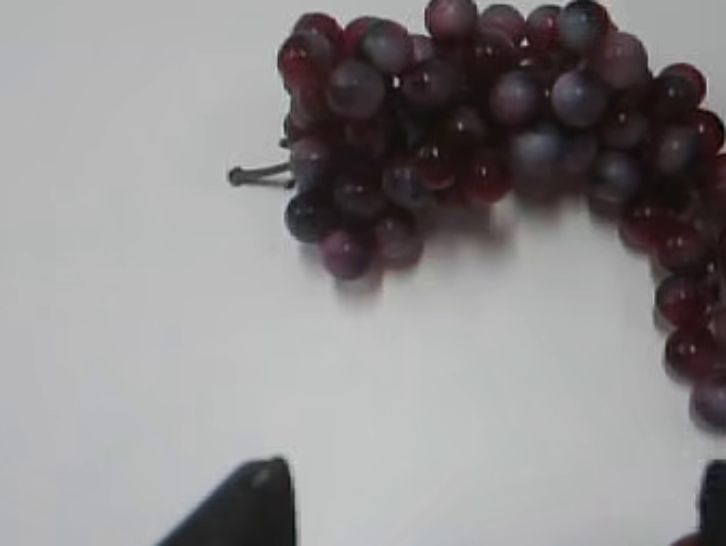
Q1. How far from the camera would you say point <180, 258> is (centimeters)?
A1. Approx. 40.0 centimeters.

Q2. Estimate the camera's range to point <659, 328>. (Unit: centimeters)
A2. Approx. 37.3 centimeters.

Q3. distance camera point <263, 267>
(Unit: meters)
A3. Approx. 0.396 meters.

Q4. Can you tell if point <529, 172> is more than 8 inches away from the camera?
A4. Yep.

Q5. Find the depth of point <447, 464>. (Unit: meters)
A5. Approx. 0.364 meters.

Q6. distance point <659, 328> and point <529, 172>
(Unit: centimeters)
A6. Approx. 7.5 centimeters.

